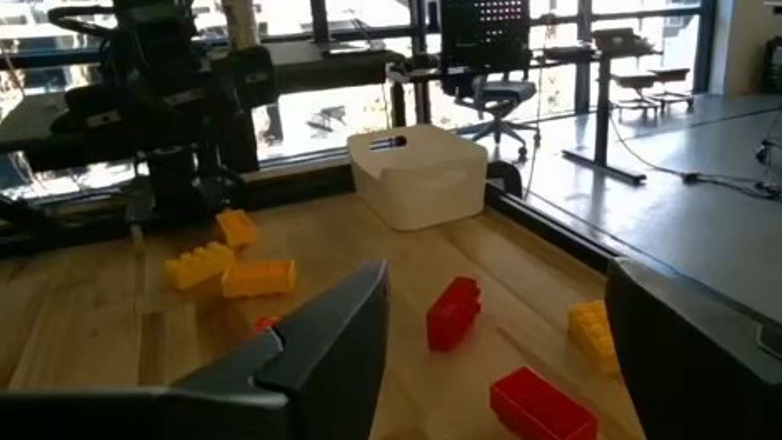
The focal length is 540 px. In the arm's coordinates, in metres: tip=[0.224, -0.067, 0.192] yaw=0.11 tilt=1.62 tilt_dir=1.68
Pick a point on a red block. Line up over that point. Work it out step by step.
Red block: pixel (534, 409)
Where the gripper would land: below the image
Error right in the image ≈ 0.032 m
Error up in the image ≈ 0.179 m
Image right, in the arm's axes = (cos(yaw), sin(yaw)) = (cos(0.11), sin(0.11)) = (0.994, 0.110)
Image up, in the arm's axes = (-sin(yaw), cos(yaw)) = (-0.110, 0.994)
Move = error right · image right + error up · image up = 0.032 · (0.994, 0.110) + 0.179 · (-0.110, 0.994) = (0.012, 0.181) m
Target = tip + move = (0.224, -0.067) + (0.012, 0.181) = (0.236, 0.114) m
Distance to move = √(0.012² + 0.181²) = 0.181 m
Lined up before the move (within 0.02 m)? 0.181 ≥ 0.02, so no
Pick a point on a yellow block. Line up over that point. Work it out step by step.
Yellow block: pixel (589, 327)
Where the gripper would land: below the image
Error right in the image ≈ 0.087 m
Error up in the image ≈ 0.266 m
Image right, in the arm's axes = (cos(yaw), sin(yaw)) = (cos(0.11), sin(0.11)) = (0.994, 0.110)
Image up, in the arm's axes = (-sin(yaw), cos(yaw)) = (-0.110, 0.994)
Move = error right · image right + error up · image up = 0.087 · (0.994, 0.110) + 0.266 · (-0.110, 0.994) = (0.057, 0.274) m
Target = tip + move = (0.224, -0.067) + (0.057, 0.274) = (0.281, 0.207) m
Distance to move = √(0.057² + 0.274²) = 0.280 m
Lined up before the move (within 0.02 m)? 0.280 ≥ 0.02, so no
